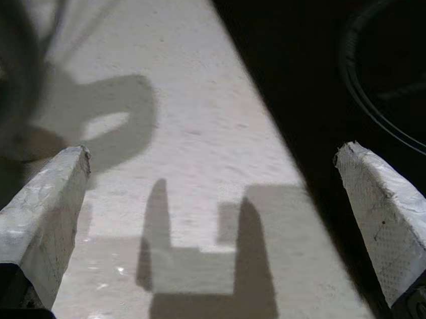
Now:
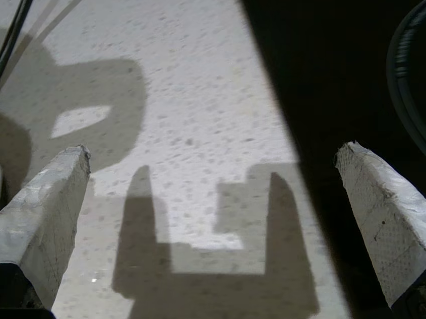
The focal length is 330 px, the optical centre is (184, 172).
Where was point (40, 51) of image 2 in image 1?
[62, 74]
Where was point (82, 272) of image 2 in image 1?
[123, 237]
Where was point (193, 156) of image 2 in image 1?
[200, 143]
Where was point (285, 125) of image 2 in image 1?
[268, 113]
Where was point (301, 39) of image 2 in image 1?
[274, 48]
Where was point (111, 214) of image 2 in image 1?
[140, 192]
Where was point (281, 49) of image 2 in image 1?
[259, 57]
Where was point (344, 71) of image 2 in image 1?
[310, 69]
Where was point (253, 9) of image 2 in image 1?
[234, 28]
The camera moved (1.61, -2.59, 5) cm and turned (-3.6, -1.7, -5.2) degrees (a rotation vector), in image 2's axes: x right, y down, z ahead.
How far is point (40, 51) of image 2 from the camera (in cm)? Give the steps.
Match in image 1: (62, 74)
Lens distortion: small
With the camera's turn undone = (62, 74) rotated by (3.6, 1.7, 5.2) degrees = (81, 42)
Parallax in x = 81 - 40 = 41 px
Pixels from centre = 81 - 184 = -103 px
Depth = (focal length × move right - pixels from centre × move ahead) / parallax = (330 × 1.61 - (-103) × 5) / 41 = (531.3 - (-515)) / 41 = 1046.3 / 41 = 25.5 cm
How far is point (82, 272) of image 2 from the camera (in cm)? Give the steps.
Match in image 1: (123, 237)
Lens distortion: small
With the camera's turn undone = (123, 237) rotated by (3.6, 1.7, 5.2) degrees = (129, 210)
Parallax in y = 210 - 272 = -62 px
Pixels from centre = 210 - 172 = 38 px
Depth = (focal length × move down - pixels from centre × move ahead) / parallax = (330 × (-2.59) - 38 × 5) / (-62) = (-854.7 - 190) / (-62) = -1044.7 / (-62) = 16.9 cm
